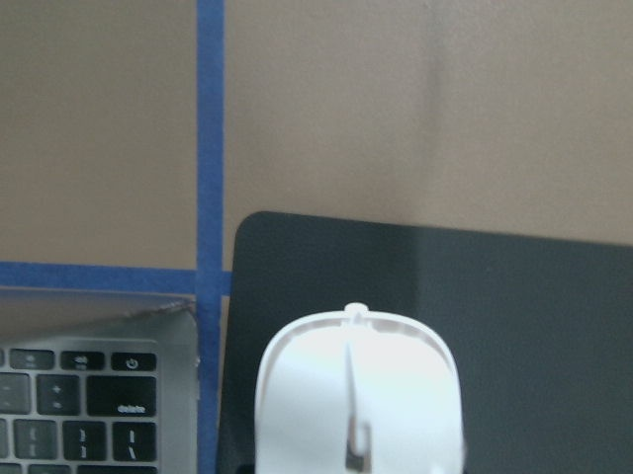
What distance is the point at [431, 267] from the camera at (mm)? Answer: 184
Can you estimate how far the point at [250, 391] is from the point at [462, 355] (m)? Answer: 0.089
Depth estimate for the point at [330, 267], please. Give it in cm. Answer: 18.4
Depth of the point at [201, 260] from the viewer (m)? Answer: 0.182
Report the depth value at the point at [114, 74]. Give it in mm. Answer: 172
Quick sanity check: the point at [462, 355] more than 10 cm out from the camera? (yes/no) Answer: Yes.
